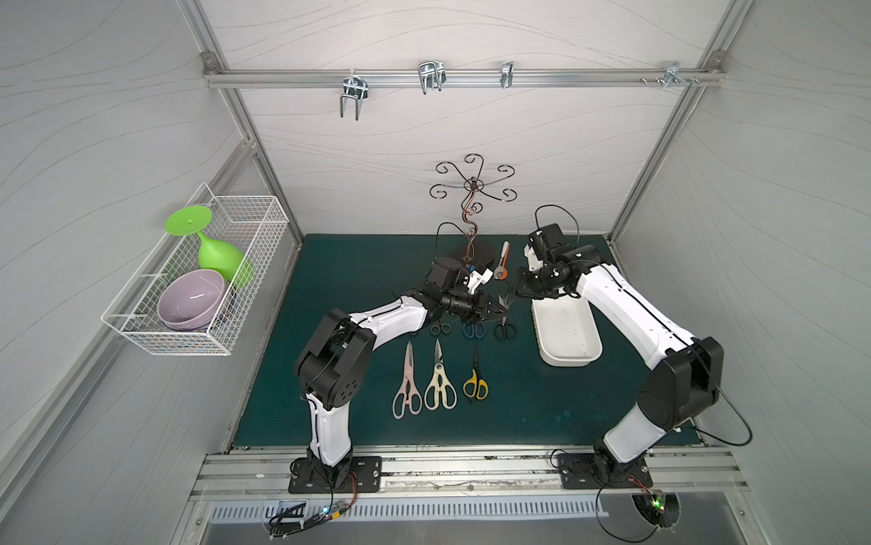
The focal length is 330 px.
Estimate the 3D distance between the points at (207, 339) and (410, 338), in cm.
53.3
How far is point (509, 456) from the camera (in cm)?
79.2
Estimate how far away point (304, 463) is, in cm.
76.2
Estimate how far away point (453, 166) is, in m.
0.964
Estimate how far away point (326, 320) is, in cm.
53.2
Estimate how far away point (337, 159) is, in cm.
102.6
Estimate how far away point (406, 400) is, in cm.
85.7
